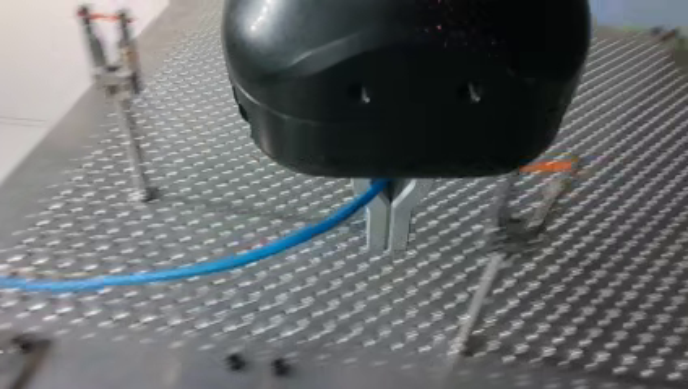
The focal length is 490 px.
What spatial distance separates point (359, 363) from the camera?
0.342 m

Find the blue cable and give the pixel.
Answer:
[244,260]

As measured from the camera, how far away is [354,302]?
37.9 centimetres

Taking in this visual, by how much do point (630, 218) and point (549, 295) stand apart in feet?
0.473

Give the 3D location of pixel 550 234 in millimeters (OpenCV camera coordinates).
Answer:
(184, 26, 450)

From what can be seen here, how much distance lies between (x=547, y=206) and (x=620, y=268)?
8.32 inches

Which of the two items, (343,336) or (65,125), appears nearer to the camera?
(343,336)

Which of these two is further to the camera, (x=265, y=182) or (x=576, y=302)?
(x=265, y=182)

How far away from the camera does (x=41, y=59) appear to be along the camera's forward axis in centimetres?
149.2

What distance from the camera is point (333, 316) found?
0.368 meters

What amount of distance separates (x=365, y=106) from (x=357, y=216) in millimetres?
370

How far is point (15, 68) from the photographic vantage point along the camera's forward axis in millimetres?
1523

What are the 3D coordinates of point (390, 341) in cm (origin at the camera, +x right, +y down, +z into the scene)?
(3.0, 9.8, 35.7)

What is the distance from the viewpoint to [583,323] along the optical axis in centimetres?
38.0

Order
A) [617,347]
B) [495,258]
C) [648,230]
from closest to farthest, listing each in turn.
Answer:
[495,258]
[617,347]
[648,230]

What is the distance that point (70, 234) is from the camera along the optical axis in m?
0.411

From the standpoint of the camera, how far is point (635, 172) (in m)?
0.527

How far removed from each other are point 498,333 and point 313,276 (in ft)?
0.484
